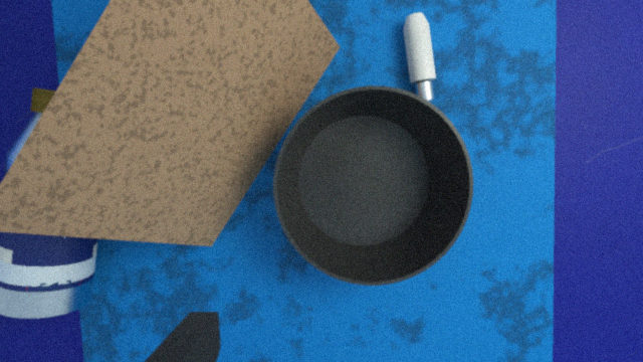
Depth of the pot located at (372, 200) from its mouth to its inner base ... 4.3 centimeters
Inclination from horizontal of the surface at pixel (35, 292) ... 22 degrees
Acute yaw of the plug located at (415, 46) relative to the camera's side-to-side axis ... 81 degrees
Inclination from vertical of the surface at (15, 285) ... 88 degrees
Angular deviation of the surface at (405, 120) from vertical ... 20 degrees
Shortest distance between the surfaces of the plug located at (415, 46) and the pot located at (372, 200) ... 1.3 centimeters
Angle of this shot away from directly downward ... 5 degrees
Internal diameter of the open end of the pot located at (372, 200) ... 10.5 centimeters
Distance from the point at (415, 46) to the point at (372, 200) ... 10.0 centimeters
